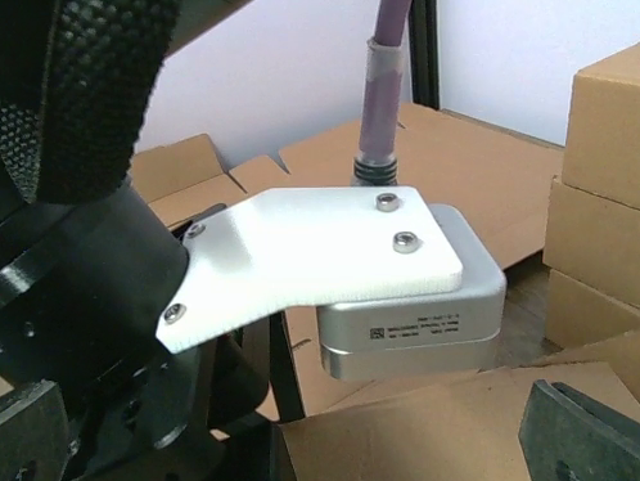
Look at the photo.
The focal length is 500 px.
(1) Which direction, right or left, takes the gripper closer to the cardboard near (x=635, y=256)?
Solution: right
(2) Determine whether the cardboard near (x=635, y=256) is down or up from the box near (x=631, y=154) in the image.
Solution: down
(3) Seen in this image, does the gripper lie left or right of the box near (x=631, y=154)?
Solution: left
